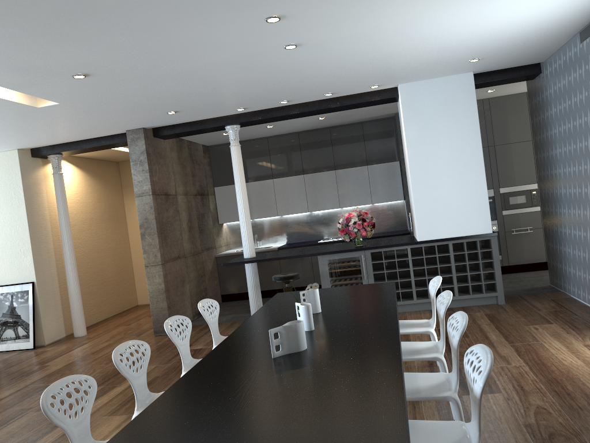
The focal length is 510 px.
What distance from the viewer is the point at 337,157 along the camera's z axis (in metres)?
9.49

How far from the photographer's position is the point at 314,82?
5.94 m

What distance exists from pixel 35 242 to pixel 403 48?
20.0 ft

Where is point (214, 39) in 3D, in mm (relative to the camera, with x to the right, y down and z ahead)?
(-650, -1461, 4106)

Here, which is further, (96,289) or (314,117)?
(96,289)

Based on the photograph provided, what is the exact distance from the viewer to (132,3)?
10.7 feet

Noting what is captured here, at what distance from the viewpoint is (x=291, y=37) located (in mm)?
4292

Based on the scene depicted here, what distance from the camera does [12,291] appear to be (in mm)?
7755

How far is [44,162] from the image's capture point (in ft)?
27.0

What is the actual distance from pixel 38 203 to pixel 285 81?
4678 mm

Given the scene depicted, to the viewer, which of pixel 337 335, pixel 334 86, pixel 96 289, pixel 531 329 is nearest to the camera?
pixel 337 335

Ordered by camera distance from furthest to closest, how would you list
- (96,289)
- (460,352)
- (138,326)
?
1. (96,289)
2. (138,326)
3. (460,352)

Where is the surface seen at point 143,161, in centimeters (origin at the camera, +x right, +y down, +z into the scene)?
(-216, -86, 731)

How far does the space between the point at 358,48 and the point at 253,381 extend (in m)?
3.45

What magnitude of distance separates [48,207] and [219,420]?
7.16 m

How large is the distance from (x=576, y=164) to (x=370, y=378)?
4654mm

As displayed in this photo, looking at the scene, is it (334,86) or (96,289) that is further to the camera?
(96,289)

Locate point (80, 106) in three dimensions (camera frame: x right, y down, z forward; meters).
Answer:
(-2.37, -1.27, 5.66)

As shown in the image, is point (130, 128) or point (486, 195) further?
point (130, 128)

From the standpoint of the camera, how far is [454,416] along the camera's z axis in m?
3.20

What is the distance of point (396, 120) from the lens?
8947 mm

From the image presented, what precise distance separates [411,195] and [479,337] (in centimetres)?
221

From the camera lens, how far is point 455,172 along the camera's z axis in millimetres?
6573
